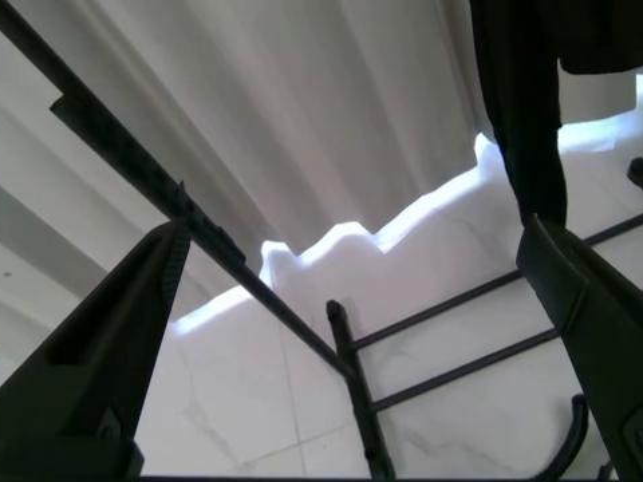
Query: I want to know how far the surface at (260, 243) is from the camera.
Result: 1172 millimetres.
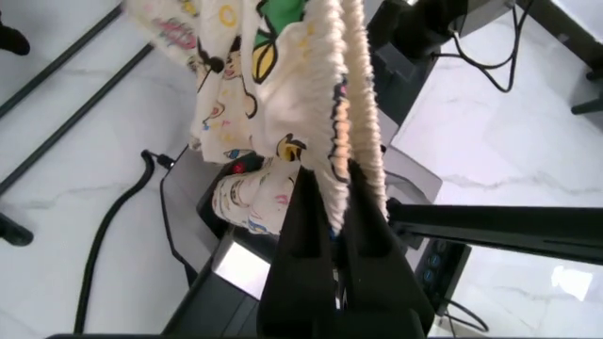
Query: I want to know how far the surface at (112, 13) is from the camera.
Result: 914 millimetres.
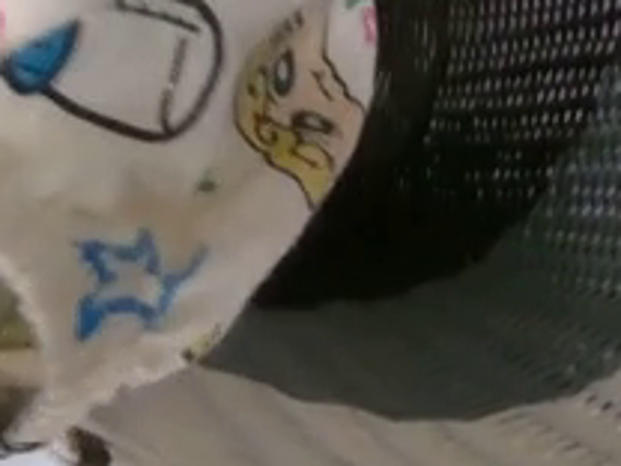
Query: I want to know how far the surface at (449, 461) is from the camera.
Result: 310 millimetres.
